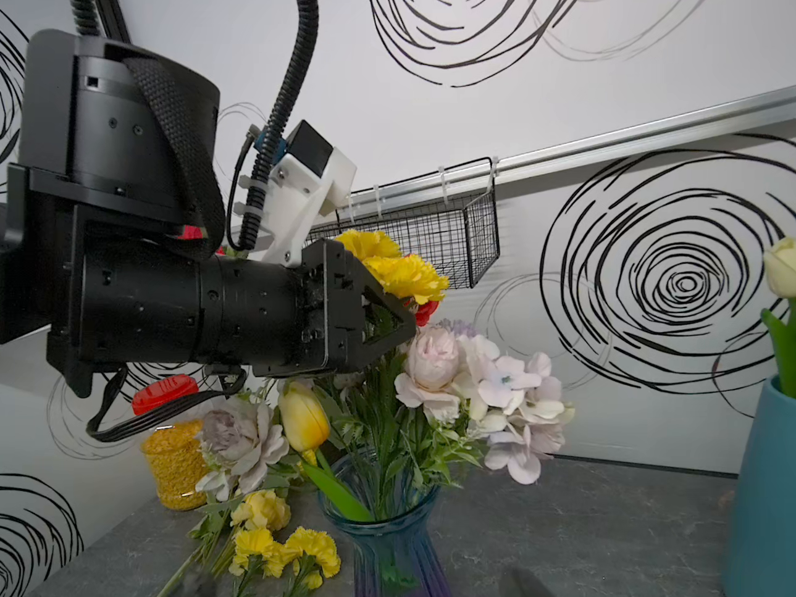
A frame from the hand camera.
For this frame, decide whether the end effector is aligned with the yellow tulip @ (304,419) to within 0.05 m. No
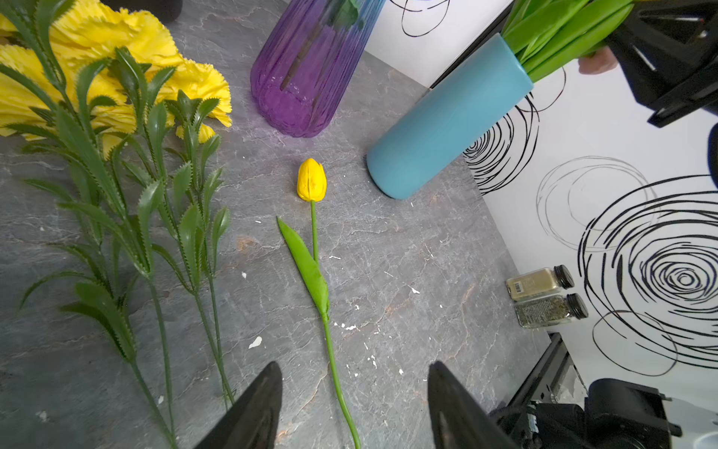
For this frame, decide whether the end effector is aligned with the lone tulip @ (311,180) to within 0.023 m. No
